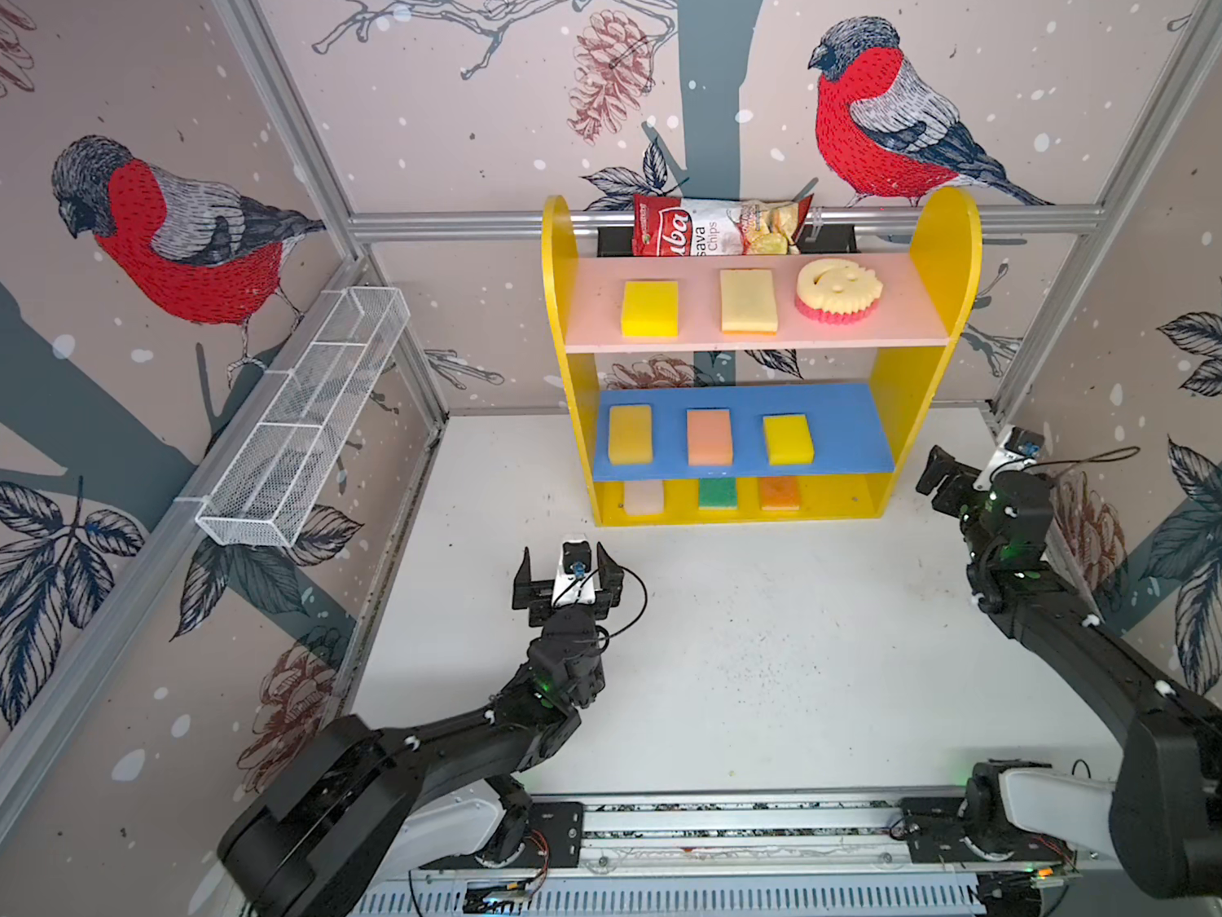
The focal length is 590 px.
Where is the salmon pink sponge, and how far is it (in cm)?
(709, 432), 97.1 cm
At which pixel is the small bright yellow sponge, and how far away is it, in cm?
(789, 441), 96.0 cm
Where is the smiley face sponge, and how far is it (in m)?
(834, 292), 0.754 m
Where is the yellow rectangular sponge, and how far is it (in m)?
(630, 428), 0.981 m
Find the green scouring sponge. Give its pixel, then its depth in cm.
(716, 493), 106.7 cm
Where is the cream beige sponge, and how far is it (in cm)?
(747, 297), 78.2 cm
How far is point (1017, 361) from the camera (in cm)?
119.2
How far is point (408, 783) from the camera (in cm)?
44.5
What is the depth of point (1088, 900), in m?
0.709
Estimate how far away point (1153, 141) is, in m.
0.839
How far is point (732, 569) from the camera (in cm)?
100.2
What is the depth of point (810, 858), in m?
0.735
